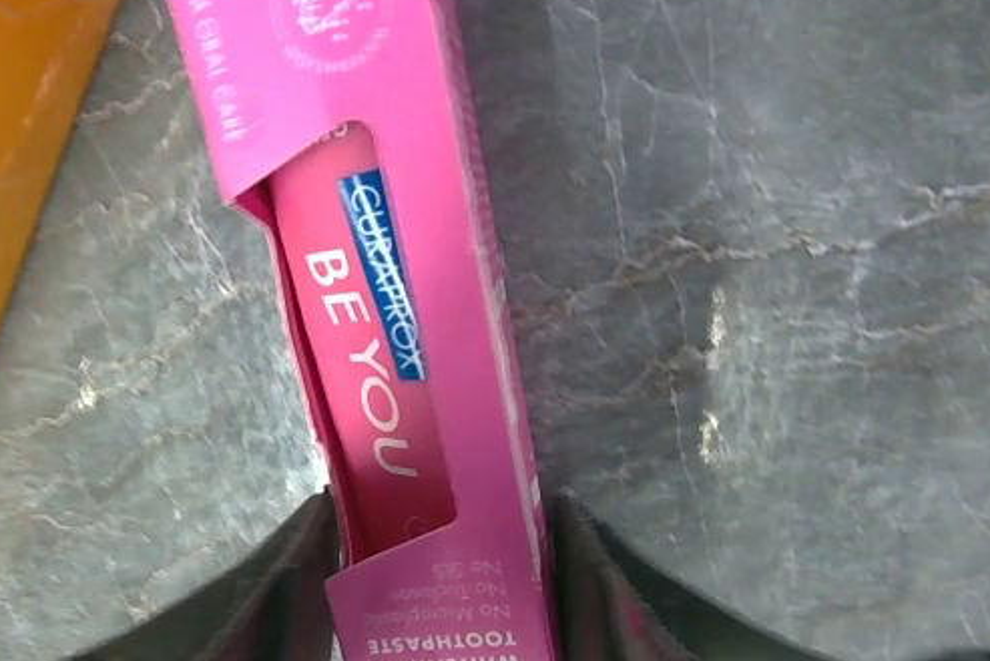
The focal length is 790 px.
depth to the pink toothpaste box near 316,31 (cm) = 10.4
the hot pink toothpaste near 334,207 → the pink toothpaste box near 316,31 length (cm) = 2.4
